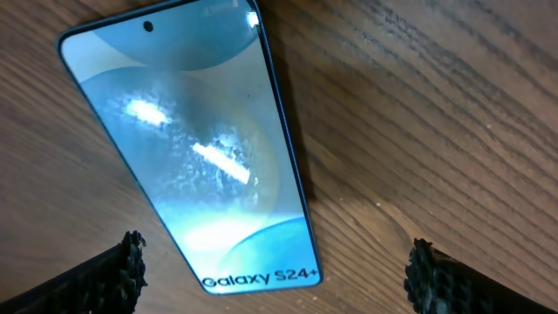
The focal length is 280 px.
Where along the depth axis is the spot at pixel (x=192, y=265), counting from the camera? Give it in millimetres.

162 mm.

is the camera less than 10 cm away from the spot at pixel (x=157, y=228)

No.

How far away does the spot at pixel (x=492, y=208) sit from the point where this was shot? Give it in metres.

0.143 m.

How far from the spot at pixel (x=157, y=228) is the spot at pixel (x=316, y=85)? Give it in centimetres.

11.7 cm.

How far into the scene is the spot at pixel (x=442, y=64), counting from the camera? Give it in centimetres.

10.7 cm.

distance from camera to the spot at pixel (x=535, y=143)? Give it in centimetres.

12.3 cm.

